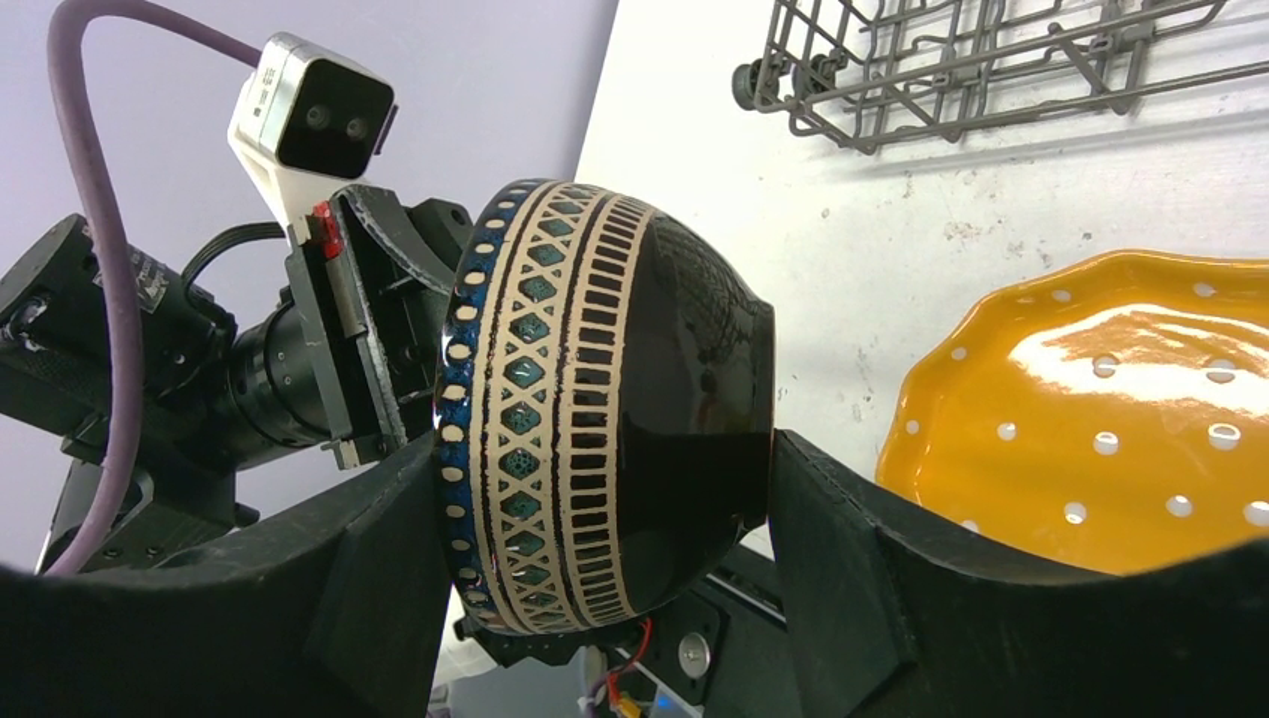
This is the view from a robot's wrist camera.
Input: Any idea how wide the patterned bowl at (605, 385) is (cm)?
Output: about 6.8 centimeters
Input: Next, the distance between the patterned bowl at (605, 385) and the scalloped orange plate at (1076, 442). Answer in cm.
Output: about 24.6 centimeters
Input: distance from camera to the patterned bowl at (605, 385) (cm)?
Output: about 11.3 centimeters
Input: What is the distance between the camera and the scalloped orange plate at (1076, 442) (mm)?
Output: about 267 millimeters
